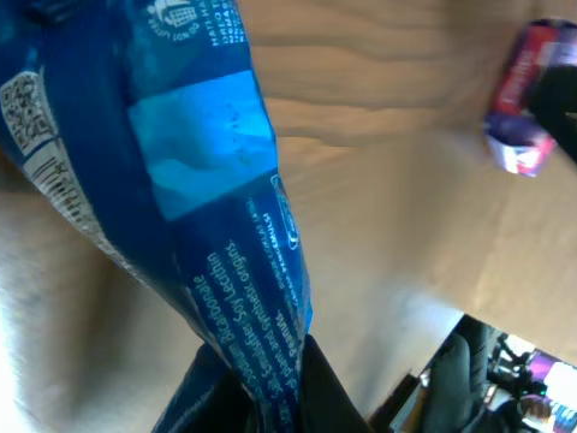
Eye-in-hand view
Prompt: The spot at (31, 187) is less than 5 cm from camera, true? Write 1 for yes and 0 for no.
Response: 0

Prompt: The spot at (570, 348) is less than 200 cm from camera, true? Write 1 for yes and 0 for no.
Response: 1

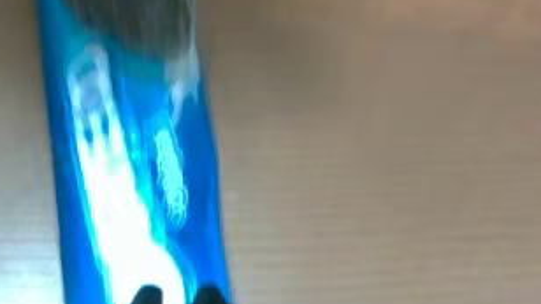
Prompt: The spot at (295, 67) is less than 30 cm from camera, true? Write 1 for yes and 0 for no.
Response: 1

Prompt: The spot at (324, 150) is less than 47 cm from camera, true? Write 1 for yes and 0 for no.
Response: 1

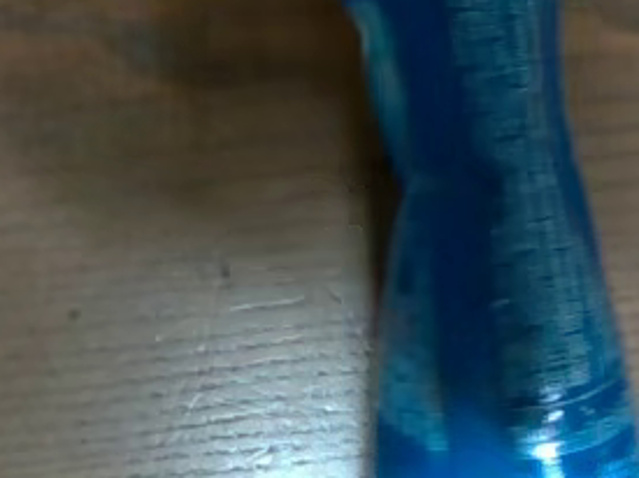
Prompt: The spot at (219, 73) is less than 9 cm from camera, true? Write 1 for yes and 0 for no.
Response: 0

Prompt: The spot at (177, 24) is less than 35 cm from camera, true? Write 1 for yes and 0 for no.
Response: 1

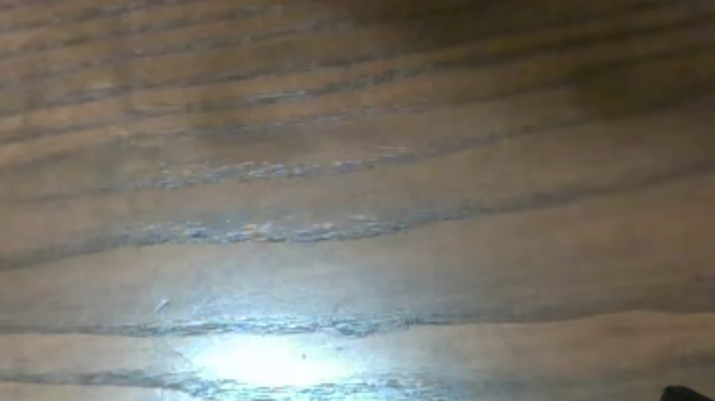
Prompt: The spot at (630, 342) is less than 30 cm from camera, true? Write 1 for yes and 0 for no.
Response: 1

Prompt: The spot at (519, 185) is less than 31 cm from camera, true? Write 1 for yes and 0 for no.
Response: 1

